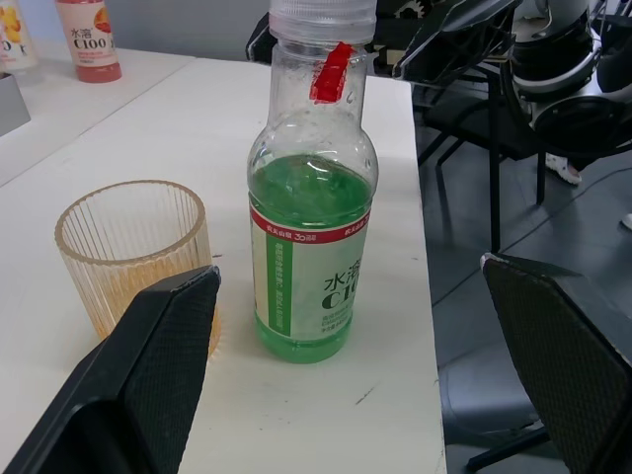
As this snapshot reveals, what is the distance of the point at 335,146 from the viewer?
0.548 feet

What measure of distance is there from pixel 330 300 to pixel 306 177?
0.238 feet

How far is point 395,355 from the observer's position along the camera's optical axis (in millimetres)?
244

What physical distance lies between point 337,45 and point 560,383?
5.01 inches

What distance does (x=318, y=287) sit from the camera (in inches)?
7.74

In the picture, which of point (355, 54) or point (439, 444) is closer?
point (355, 54)

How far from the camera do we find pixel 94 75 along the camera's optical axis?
563mm

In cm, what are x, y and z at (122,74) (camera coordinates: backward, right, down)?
(-61.2, -30.7, -25.6)

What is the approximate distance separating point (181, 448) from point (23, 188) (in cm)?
39.0

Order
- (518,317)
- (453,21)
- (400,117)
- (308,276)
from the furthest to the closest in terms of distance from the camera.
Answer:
(400,117), (308,276), (453,21), (518,317)

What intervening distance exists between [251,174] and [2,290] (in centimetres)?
21.4

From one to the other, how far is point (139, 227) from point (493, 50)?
19.8cm

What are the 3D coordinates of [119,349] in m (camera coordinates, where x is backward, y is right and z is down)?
(-0.062, -0.031, 0.018)

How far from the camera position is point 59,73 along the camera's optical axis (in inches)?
23.45

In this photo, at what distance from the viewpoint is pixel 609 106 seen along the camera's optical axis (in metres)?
0.286

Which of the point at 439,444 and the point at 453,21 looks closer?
the point at 453,21

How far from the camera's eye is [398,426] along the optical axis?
0.689 ft

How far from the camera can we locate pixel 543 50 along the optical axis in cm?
28.8

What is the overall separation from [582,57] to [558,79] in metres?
0.020

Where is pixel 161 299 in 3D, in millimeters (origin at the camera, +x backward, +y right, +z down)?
(-72, -29, 12)

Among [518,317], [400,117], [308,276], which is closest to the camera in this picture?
[518,317]

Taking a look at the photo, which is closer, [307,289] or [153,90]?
[307,289]

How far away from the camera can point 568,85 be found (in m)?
0.296
